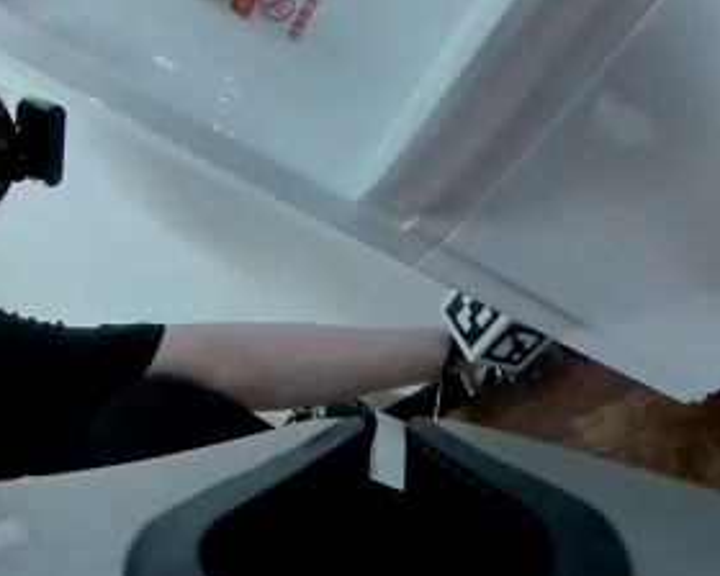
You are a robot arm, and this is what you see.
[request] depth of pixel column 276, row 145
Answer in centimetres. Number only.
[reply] 21.3
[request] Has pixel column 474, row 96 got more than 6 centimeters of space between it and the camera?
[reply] yes
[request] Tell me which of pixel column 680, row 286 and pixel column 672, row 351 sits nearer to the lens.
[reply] pixel column 680, row 286
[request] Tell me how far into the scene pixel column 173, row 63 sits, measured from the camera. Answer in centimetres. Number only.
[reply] 19.6
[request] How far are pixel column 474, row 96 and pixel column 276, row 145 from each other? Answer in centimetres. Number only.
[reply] 12.2
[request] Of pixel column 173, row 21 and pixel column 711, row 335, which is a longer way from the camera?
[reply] pixel column 711, row 335
